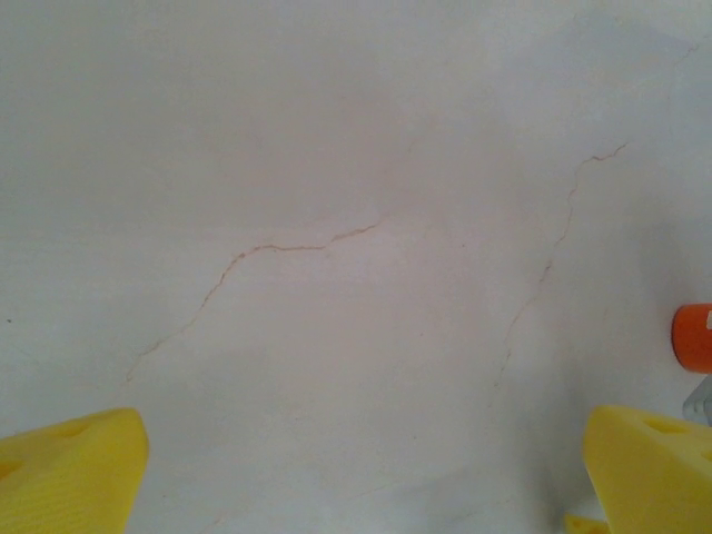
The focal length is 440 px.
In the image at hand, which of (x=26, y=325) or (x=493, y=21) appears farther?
(x=493, y=21)

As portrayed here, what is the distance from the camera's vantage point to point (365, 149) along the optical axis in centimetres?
21.8

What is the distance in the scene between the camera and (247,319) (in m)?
0.18

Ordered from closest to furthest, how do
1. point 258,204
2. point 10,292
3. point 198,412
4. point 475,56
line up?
point 10,292, point 198,412, point 258,204, point 475,56

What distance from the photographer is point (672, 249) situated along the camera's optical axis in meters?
0.34

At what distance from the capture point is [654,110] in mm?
347

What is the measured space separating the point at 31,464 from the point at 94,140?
13.4 cm

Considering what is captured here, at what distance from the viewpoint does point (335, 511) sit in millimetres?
190

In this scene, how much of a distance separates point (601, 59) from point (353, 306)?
0.28 metres

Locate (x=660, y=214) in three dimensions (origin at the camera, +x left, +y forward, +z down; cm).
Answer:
(-23.5, 33.5, -4.0)

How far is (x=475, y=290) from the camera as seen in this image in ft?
0.79

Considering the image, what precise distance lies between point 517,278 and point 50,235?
22.9 centimetres

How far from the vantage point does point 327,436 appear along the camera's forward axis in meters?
0.19

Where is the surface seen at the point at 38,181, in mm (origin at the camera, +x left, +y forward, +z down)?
(113, 154, -30)

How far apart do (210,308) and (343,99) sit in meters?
0.12

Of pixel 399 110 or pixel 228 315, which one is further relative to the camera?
pixel 399 110

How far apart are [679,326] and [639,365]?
53 mm

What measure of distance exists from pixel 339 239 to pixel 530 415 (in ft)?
0.50

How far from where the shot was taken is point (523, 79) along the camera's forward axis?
0.28 m

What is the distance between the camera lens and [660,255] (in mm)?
328

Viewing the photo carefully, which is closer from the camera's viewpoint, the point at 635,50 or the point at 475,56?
the point at 475,56

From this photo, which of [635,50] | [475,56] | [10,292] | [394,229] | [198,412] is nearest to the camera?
[10,292]

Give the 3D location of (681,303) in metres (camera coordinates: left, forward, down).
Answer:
(-0.251, 0.335, 0.028)
